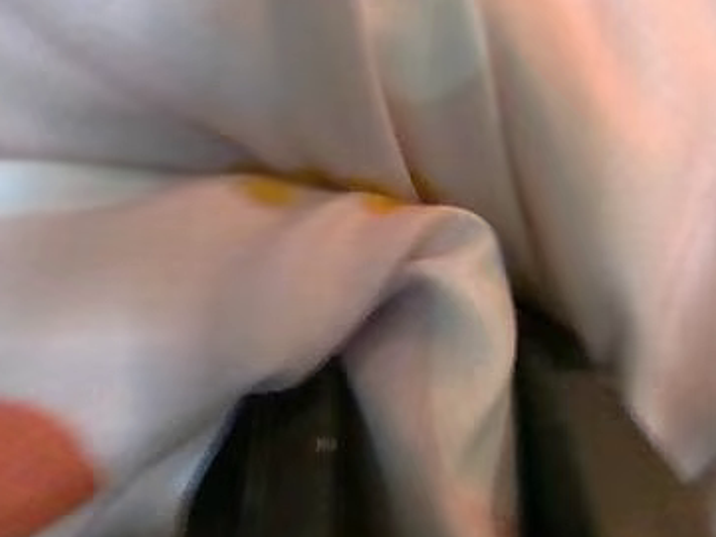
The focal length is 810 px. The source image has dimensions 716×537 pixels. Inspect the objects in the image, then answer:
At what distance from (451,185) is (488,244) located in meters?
0.011

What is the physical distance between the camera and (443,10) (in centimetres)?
7.5

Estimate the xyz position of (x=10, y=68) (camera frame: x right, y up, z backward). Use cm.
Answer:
(-3.5, 2.0, -7.9)

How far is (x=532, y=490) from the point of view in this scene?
0.074m

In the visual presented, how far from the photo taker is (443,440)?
70 millimetres

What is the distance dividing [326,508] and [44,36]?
51mm

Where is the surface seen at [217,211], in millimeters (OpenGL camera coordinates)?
(-14, 6, -82)

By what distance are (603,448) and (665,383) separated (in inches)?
0.69

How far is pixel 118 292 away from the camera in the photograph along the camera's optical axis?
8.2 cm

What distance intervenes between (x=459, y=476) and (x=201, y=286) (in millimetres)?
30

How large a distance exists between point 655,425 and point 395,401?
0.100 feet

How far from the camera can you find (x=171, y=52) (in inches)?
3.01

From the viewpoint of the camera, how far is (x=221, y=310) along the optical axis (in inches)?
3.04

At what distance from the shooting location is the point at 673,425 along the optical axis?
8.4cm

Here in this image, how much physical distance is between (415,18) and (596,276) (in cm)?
3.1

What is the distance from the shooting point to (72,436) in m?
0.072

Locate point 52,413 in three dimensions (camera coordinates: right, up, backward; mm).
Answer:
(-27, -13, -73)

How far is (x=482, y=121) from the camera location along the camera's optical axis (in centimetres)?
7.9
